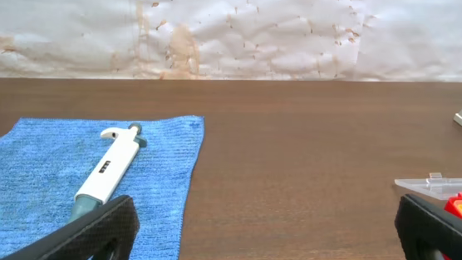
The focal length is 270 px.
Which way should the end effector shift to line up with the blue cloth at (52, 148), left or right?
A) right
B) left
B
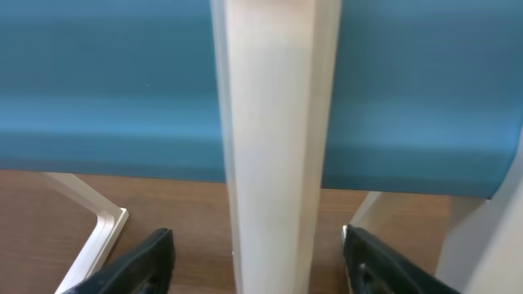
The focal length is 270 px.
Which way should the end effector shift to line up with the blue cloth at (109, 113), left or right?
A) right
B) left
B
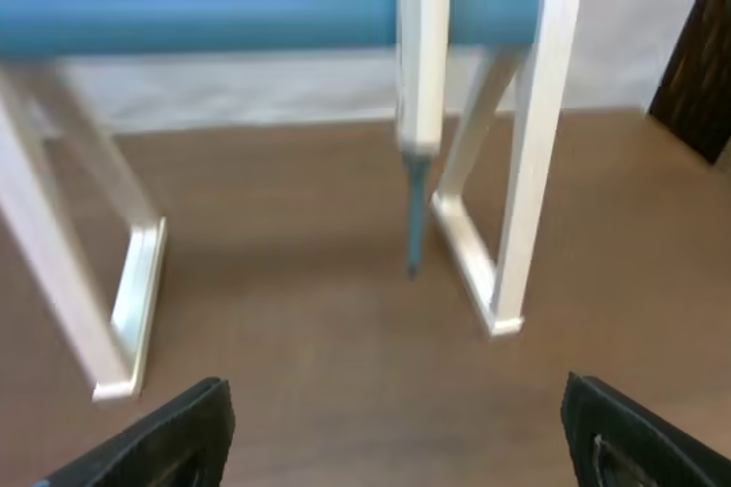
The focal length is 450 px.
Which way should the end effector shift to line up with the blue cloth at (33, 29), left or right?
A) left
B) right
A
